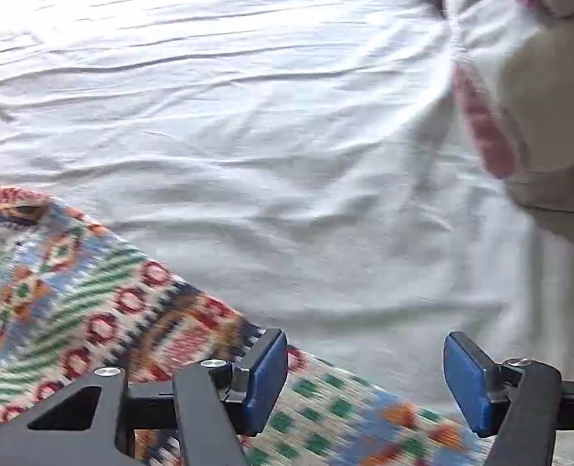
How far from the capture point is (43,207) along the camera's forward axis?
0.28 m

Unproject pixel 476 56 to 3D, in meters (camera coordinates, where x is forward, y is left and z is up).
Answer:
(0.230, -0.097, 0.093)

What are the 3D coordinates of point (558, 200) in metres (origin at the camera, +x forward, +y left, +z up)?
(0.250, -0.156, 0.019)

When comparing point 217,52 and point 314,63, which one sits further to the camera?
point 217,52

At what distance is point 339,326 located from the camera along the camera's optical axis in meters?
0.22

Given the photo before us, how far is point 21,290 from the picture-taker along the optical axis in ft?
0.78

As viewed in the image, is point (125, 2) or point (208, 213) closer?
point (208, 213)

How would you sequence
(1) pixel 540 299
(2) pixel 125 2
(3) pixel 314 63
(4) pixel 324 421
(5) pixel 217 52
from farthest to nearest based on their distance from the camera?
(2) pixel 125 2, (5) pixel 217 52, (3) pixel 314 63, (1) pixel 540 299, (4) pixel 324 421

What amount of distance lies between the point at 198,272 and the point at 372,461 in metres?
0.13

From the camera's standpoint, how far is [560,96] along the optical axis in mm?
198

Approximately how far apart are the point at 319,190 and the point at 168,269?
0.10 m

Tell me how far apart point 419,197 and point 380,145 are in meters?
0.05

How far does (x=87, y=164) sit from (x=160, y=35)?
0.769ft

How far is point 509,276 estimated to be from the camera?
0.23 meters

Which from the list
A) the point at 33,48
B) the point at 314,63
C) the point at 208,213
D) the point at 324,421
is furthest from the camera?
the point at 33,48

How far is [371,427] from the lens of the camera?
183 millimetres

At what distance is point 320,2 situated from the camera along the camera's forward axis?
519mm

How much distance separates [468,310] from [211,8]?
1.562 ft

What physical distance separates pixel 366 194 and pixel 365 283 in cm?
6.2

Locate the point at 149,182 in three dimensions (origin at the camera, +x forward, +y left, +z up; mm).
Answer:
(310, 91, 32)

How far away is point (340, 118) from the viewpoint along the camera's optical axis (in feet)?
1.10

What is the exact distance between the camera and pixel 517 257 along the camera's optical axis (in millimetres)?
235

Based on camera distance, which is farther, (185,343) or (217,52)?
(217,52)
